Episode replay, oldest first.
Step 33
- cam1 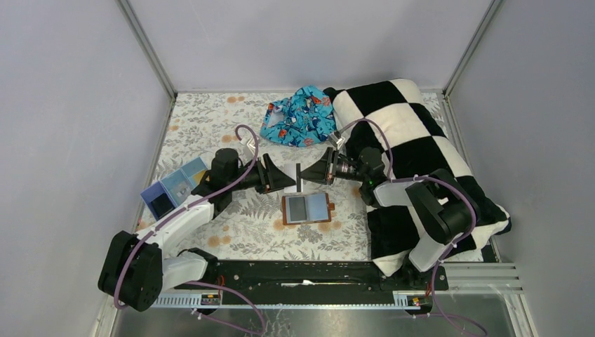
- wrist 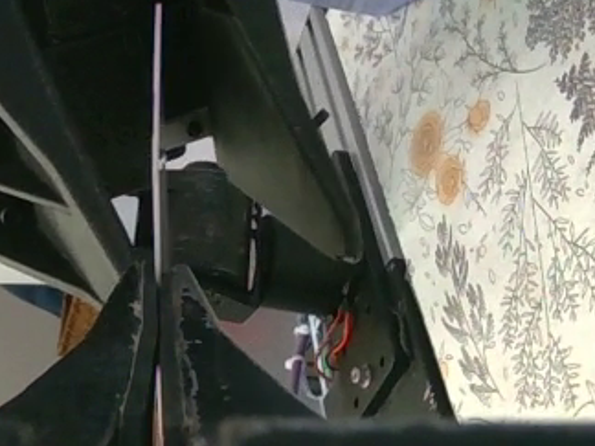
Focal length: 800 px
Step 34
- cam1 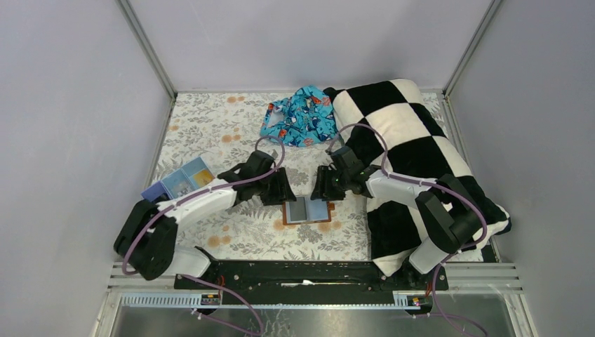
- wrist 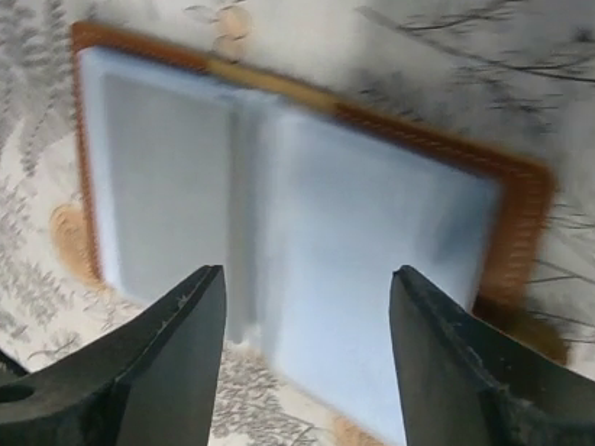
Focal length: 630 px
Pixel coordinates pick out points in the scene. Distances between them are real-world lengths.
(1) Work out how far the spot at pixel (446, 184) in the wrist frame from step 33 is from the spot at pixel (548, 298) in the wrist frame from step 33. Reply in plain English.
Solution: distance from the spot at pixel (446, 184) in the wrist frame from step 33 to the spot at pixel (548, 298) in the wrist frame from step 33 is roughly 11.3 cm
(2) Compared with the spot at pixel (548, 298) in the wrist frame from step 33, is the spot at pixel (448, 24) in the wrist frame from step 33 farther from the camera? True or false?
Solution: True.
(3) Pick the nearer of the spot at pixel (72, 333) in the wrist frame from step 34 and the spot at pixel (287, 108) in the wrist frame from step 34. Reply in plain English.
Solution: Of the spot at pixel (72, 333) in the wrist frame from step 34 and the spot at pixel (287, 108) in the wrist frame from step 34, the shallower in depth is the spot at pixel (287, 108) in the wrist frame from step 34.
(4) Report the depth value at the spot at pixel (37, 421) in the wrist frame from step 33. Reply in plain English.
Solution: The spot at pixel (37, 421) in the wrist frame from step 33 has a depth from the camera of 7.5 cm.
